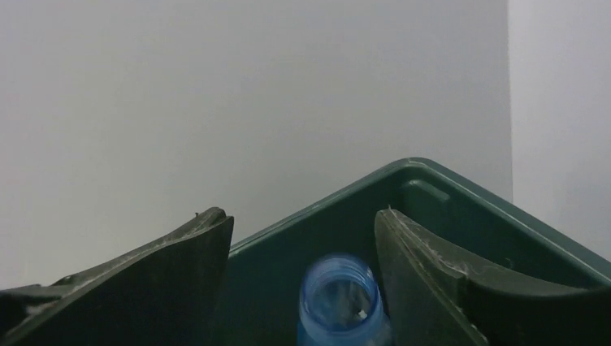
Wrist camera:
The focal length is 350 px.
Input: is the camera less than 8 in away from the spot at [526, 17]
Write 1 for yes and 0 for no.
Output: 0
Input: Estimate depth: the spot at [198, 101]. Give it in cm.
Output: 28.1 cm
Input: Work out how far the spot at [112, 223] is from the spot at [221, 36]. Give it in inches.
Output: 7.2 in
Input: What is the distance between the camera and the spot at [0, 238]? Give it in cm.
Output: 27.8 cm
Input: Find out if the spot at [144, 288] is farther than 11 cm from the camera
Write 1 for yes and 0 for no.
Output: 0
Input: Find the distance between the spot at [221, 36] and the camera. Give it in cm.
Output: 26.5 cm
